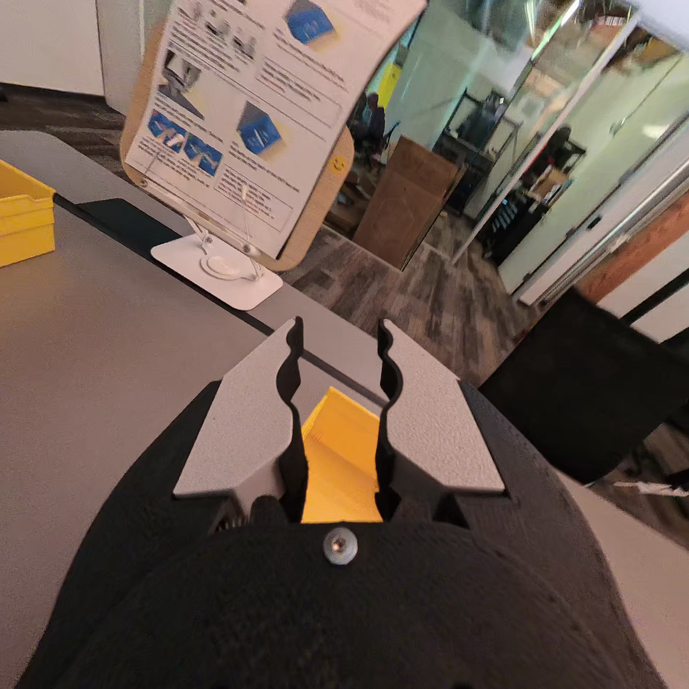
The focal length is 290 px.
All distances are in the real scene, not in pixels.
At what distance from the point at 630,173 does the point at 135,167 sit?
14.100 feet

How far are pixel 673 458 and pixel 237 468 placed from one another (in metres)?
4.056

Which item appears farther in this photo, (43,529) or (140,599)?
(43,529)

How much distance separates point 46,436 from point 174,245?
1.377 ft

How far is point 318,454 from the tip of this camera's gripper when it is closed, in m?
0.326

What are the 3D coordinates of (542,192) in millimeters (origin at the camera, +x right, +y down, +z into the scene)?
(3007, -2319, 4400)

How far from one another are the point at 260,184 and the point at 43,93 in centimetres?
343.7

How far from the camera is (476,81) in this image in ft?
15.026

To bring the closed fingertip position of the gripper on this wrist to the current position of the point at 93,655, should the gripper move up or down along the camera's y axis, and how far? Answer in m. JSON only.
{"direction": "down", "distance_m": 0.057}

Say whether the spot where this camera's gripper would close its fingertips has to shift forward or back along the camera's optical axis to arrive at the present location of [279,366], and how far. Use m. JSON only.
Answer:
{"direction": "back", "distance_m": 0.055}

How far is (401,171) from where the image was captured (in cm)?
241.1

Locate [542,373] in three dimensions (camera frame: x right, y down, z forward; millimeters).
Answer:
(515, 74, 752)

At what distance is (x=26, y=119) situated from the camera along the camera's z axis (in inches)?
77.61

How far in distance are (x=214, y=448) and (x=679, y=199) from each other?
311.9 cm

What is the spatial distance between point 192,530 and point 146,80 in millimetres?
625

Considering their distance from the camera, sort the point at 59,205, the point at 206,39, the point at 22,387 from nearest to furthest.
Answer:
the point at 22,387, the point at 206,39, the point at 59,205

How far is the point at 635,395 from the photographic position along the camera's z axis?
2.442 feet

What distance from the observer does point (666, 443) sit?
2.766 m

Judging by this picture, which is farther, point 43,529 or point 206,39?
point 206,39

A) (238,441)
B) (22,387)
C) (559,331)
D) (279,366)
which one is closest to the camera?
(238,441)

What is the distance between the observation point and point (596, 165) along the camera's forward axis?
351.0 centimetres

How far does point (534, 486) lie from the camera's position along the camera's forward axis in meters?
0.063

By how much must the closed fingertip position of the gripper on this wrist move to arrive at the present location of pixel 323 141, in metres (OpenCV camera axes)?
(-0.028, -0.273, 0.257)

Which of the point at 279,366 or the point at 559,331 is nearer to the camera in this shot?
the point at 279,366

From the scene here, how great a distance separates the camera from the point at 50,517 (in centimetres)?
26.9

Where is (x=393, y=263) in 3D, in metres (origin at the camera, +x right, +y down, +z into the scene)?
(0.479, -0.800, 2.845)

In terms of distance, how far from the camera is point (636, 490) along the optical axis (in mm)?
2054
